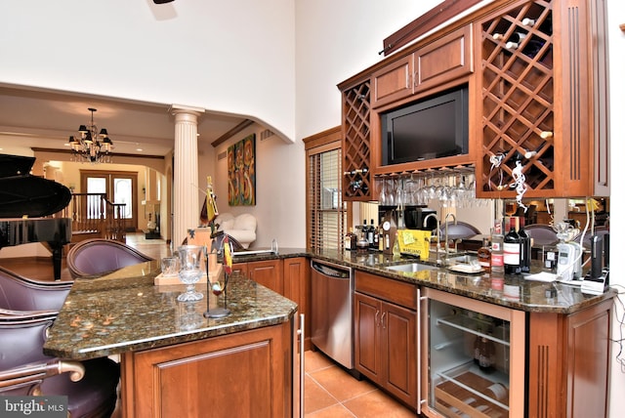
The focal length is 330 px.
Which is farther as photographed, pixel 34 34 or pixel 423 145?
pixel 34 34

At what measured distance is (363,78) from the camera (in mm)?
3031

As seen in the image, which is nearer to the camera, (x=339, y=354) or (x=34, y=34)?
(x=339, y=354)

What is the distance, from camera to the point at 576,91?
168 centimetres

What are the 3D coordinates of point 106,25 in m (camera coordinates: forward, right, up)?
(4.04, -2.53, 2.25)

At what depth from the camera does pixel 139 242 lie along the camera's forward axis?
1132cm

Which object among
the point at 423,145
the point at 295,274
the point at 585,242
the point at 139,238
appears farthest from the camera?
the point at 139,238

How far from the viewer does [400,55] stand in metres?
2.60

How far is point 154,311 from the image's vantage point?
1.44 metres

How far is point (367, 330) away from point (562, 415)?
1.22 m

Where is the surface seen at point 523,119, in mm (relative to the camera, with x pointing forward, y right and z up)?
(1855, 1193, 504)

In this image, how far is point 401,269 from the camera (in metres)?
2.62

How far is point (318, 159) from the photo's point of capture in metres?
4.75

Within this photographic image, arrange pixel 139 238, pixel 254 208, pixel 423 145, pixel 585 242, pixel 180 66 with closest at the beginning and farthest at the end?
pixel 585 242
pixel 423 145
pixel 180 66
pixel 254 208
pixel 139 238

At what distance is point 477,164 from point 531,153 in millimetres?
325

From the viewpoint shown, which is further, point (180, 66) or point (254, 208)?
point (254, 208)

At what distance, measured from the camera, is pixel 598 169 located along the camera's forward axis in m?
1.70

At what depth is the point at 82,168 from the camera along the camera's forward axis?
14.1 m

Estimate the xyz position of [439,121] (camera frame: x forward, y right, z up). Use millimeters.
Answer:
(2418, 937, 643)

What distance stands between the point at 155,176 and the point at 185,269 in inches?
560

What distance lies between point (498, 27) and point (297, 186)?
365 centimetres

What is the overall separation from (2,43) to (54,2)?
73 centimetres

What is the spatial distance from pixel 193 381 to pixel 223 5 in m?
5.16
